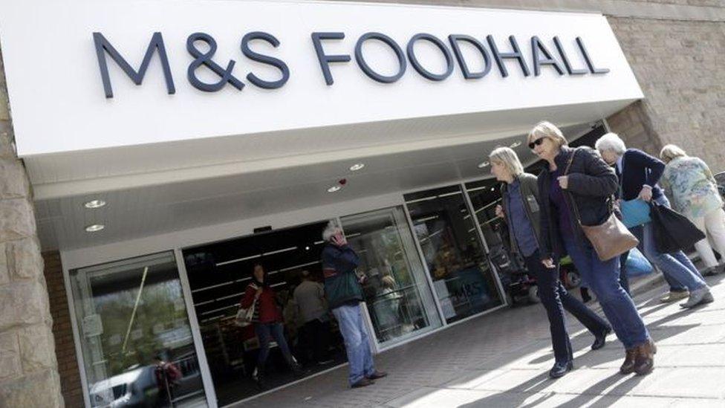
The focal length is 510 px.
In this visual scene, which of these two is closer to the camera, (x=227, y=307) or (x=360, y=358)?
(x=360, y=358)

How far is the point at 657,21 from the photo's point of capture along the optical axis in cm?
923

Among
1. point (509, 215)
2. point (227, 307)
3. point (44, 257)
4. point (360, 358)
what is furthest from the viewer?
point (227, 307)

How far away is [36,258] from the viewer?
3738mm

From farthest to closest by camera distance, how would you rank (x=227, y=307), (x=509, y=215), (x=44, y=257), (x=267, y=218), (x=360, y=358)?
(x=227, y=307), (x=267, y=218), (x=44, y=257), (x=360, y=358), (x=509, y=215)

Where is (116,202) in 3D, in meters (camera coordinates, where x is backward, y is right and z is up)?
(-5.36, -2.60, 0.02)

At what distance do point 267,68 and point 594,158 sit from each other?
3306 mm

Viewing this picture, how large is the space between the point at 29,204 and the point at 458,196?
7400 mm

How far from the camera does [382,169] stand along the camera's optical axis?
23.9ft

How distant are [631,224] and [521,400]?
2.28m

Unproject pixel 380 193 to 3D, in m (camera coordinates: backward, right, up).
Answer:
(-8.81, 0.32, 0.18)

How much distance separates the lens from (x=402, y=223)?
905cm

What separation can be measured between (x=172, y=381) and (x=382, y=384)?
3283 mm

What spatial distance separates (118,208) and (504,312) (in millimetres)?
6153

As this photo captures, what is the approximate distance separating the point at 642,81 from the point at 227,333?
9.77 meters

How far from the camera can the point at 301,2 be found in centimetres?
568

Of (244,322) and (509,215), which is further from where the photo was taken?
(244,322)

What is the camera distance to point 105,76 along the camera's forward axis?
429cm

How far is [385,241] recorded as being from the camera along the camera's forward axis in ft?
29.3

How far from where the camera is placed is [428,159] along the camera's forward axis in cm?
754

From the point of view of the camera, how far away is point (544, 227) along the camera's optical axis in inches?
136

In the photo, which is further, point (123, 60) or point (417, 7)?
point (417, 7)

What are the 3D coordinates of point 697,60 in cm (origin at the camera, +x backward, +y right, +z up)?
(-934, 616, 263)
